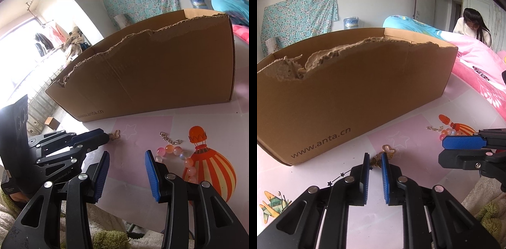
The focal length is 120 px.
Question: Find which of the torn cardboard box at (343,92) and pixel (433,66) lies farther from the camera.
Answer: pixel (433,66)

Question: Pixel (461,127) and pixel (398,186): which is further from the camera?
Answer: pixel (461,127)

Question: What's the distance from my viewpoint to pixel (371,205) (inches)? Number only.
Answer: 3.7

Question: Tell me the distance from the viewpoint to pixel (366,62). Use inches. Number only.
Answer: 3.2

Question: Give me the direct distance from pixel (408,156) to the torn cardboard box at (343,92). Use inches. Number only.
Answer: 3.9

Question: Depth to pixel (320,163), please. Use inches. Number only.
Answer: 4.6

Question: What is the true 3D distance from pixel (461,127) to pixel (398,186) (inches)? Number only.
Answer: 6.5

